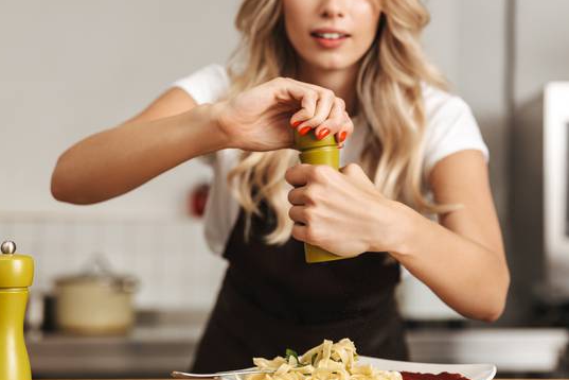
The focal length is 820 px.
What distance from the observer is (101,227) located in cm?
323

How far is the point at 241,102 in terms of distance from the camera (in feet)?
3.94

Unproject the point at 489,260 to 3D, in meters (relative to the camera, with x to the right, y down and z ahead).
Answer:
(0.34, 0.12, 1.36)

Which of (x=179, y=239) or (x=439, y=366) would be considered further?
(x=179, y=239)

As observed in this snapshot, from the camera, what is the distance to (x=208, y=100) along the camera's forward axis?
1638 mm

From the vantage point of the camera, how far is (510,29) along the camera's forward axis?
330cm

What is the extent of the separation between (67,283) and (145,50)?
3.33 feet

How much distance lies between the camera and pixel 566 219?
9.13ft

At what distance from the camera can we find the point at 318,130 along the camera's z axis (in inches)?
42.7

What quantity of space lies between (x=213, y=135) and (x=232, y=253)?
0.49m

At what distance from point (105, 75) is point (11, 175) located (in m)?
0.54

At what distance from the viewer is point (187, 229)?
3.23 meters

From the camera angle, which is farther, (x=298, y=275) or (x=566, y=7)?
(x=566, y=7)

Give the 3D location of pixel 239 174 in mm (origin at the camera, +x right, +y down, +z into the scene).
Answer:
(-88, -30, 1624)

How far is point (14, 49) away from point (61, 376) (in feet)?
4.41

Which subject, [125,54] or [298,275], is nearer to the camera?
[298,275]

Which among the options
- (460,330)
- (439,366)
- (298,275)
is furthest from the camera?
(460,330)

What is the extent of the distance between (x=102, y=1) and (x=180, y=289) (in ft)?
3.88

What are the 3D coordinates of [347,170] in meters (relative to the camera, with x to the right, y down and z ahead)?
(0.09, -0.03, 1.16)

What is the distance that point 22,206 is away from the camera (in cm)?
325

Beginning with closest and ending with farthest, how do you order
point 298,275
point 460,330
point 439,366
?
1. point 439,366
2. point 298,275
3. point 460,330

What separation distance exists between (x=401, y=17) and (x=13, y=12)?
2166 mm

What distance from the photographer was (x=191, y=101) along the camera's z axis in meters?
1.60
